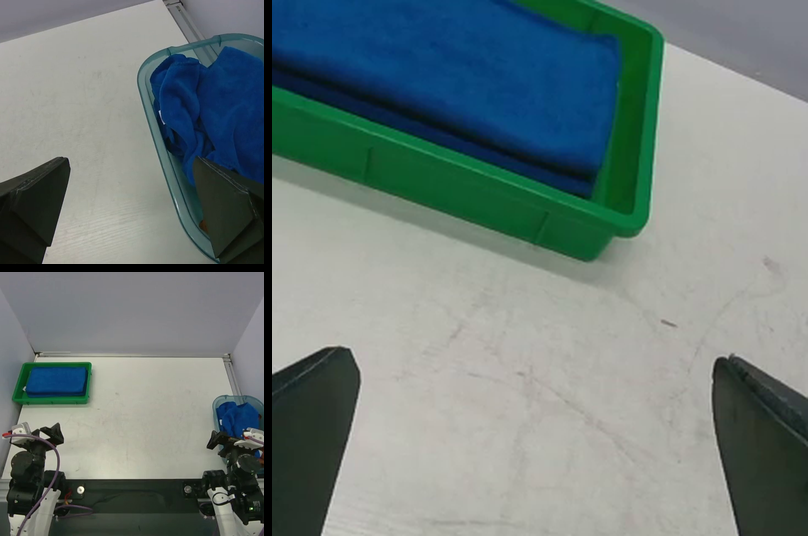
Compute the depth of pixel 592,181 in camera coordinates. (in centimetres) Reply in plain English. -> Pixel 592,181 sits 50.4 cm from the camera.
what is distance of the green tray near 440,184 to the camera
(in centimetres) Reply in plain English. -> Along the camera's viewing axis, the green tray near 440,184 is 44.1 cm out.
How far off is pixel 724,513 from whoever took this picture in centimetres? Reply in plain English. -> The estimated depth of pixel 724,513 from the camera is 40.1 cm.
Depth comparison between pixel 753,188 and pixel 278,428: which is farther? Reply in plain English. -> Ranking pixel 753,188 and pixel 278,428 by depth, the farther comes out as pixel 753,188.
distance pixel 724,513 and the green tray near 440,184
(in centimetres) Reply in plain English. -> Pixel 724,513 and the green tray near 440,184 sit about 27.5 cm from each other.
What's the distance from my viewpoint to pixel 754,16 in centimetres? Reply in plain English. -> Seen from the camera, pixel 754,16 lies at a depth of 71.1 cm.
